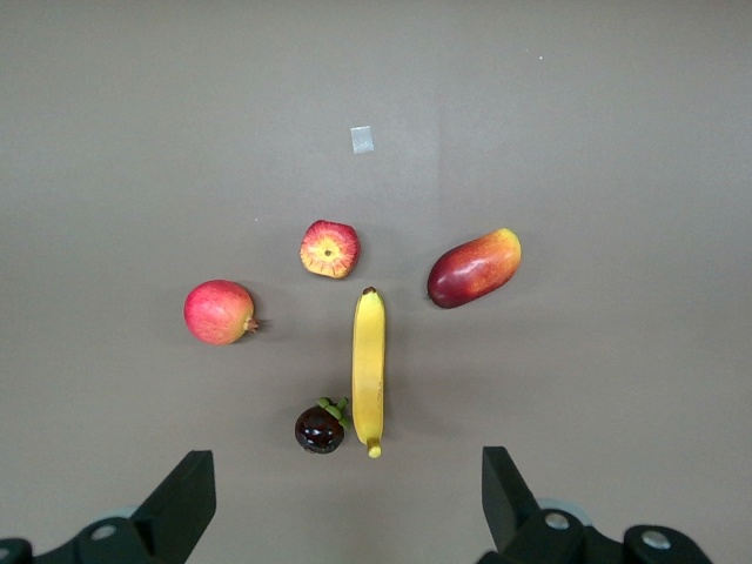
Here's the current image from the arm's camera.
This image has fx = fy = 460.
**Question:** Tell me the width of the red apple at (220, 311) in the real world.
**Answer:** about 7.6 cm

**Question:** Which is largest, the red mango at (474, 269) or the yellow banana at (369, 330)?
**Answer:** the yellow banana

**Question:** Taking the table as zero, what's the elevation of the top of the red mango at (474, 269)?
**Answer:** about 5.8 cm

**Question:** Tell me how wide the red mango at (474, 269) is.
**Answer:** about 6.1 cm

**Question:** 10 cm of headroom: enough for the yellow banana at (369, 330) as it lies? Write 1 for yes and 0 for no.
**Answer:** 1

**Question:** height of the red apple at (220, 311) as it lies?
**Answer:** about 6.8 cm

